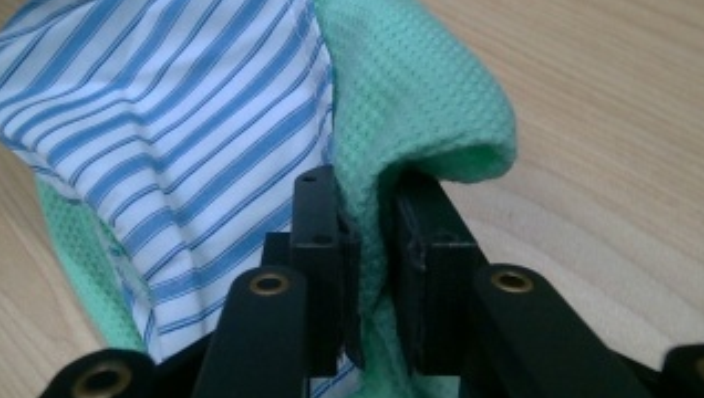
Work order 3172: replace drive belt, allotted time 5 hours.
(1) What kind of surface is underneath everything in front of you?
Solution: It is a light brown surface with a wood-grain look.
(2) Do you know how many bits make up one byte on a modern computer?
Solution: Eight bits
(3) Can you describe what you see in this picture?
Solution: A black gripper is pinching part of a green waffle-textured cloth, with a blue-and-white striped cloth beside it, on a wood-grain surface.
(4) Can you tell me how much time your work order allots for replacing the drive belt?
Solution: The work order allots 5 hours.
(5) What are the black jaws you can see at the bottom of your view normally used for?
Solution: They are used for gripping and holding objects.
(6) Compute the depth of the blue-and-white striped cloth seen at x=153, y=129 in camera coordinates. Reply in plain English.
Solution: The blue-and-white striped cloth seen at x=153, y=129 is at a depth of 128 millimeters.
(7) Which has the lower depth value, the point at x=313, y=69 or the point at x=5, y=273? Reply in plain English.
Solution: Of the two, the point at x=313, y=69 and the point at x=5, y=273, the one nearest the camera is the point at x=313, y=69.
